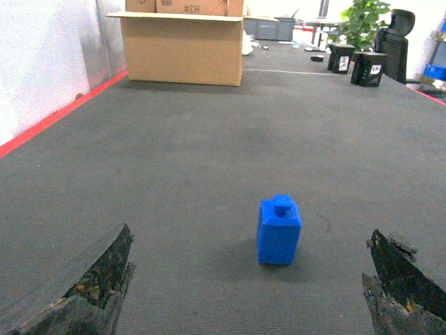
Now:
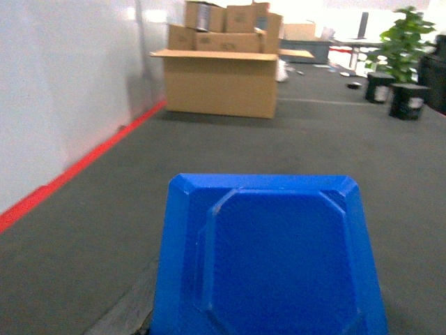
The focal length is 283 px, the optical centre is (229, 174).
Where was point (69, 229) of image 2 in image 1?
[24, 190]
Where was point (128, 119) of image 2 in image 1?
[87, 88]
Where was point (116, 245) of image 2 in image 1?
[79, 201]
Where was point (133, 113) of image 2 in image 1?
[92, 82]
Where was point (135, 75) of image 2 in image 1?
[91, 41]
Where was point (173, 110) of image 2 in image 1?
[135, 79]
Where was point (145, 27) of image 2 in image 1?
out of view
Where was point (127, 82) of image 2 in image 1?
[82, 45]
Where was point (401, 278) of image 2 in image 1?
[369, 214]
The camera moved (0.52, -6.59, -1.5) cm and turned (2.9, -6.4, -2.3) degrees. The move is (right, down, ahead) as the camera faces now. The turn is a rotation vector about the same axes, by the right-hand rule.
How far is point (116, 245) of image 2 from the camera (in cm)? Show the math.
Same point in image 1: (79, 201)
Lens distortion: small
Without the rotation = (79, 201) rotated by (-2.9, 6.4, 2.3) degrees = (116, 209)
Disparity in y = 209 - 245 = -36 px
Pixels from centre = 209 - 174 = 35 px
Depth = (focal length × move down - pixels from centre × move ahead) / disparity = (283 × (-6.59) - 35 × (-1.5)) / (-36) = (-1864.97 - (-52.5)) / (-36) = -1812.47 / (-36) = 50.3 cm
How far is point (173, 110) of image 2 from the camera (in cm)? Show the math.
Same point in image 1: (135, 79)
Lens distortion: small
Without the rotation = (135, 79) rotated by (-2.9, 6.4, 2.3) degrees = (174, 94)
Disparity in y = 94 - 110 = -16 px
Pixels from centre = 94 - 174 = -80 px
Depth = (focal length × move down - pixels from centre × move ahead) / disparity = (283 × (-6.59) - (-80) × (-1.5)) / (-16) = (-1864.97 - 120) / (-16) = -1984.97 / (-16) = 124.1 cm
